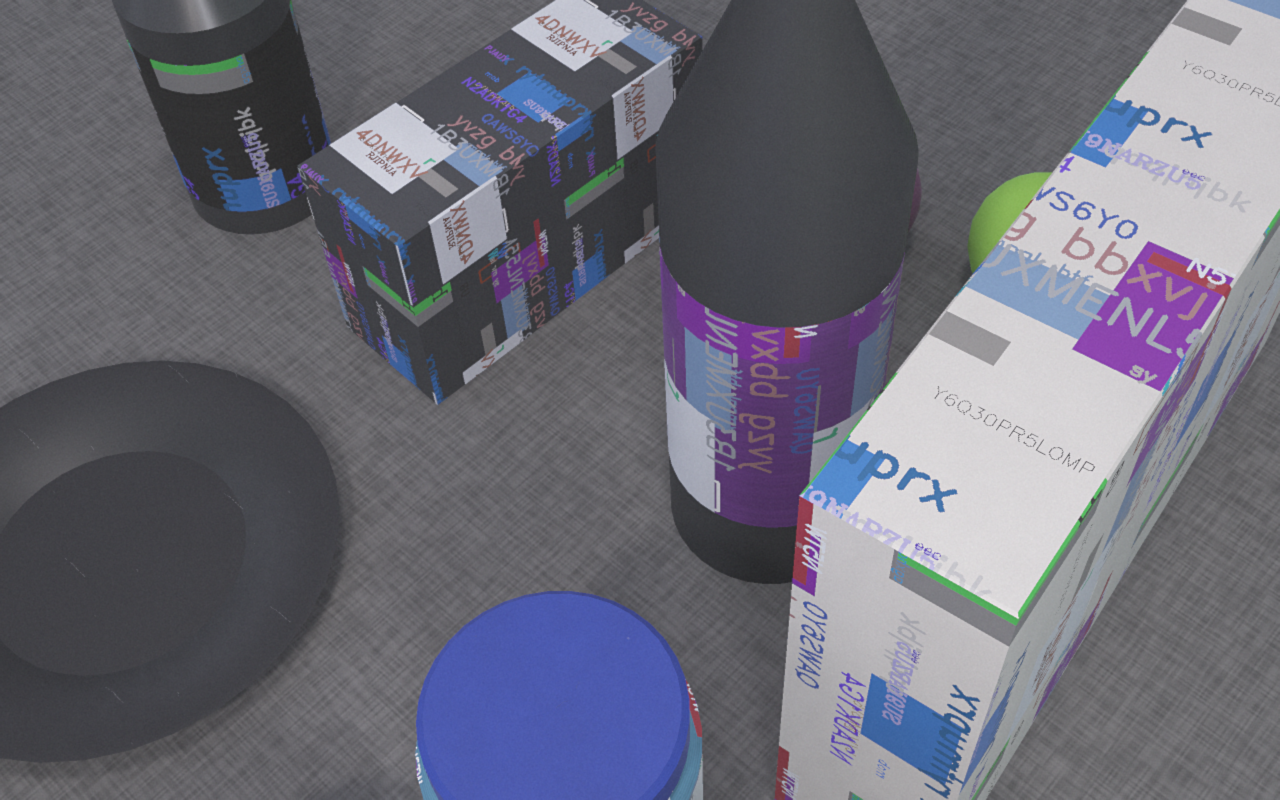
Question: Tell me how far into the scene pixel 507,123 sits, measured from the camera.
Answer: Approximately 569 mm.

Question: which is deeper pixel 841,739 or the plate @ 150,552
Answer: Looks like the plate @ 150,552.

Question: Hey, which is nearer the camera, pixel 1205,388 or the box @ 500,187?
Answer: pixel 1205,388

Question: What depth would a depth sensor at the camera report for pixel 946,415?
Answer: Close to 360 mm.

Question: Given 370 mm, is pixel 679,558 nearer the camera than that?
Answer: nope

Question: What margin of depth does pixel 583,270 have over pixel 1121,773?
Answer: I'd say 128 mm.

